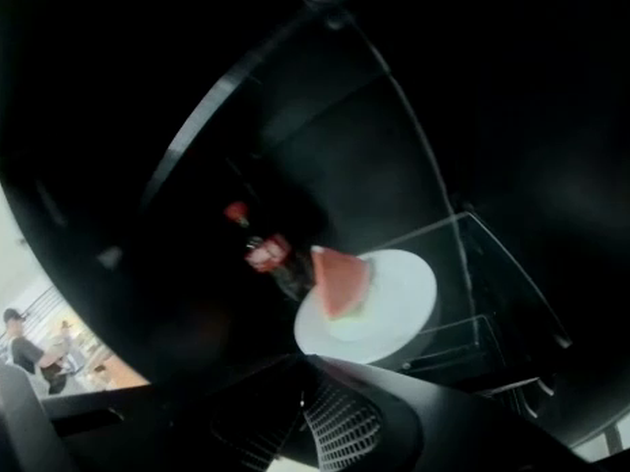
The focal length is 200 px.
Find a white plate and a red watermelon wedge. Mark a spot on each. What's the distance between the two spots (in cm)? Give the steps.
White plate: at (372, 305), depth: about 19.2 cm
Red watermelon wedge: at (341, 280), depth: about 20.1 cm
Gap across the image: about 3.9 cm
Depth gap = 20.1 - 19.2 = 0.9 cm
Straight-line distance = sqrt(gap across the image^2 + depth gap^2) = sqrt(3.9^2 + 0.9^2) = 4.0 cm
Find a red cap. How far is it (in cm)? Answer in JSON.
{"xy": [236, 212], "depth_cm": 25.2}
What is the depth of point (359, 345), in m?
0.164
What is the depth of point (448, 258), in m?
0.301
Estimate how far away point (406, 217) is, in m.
0.280
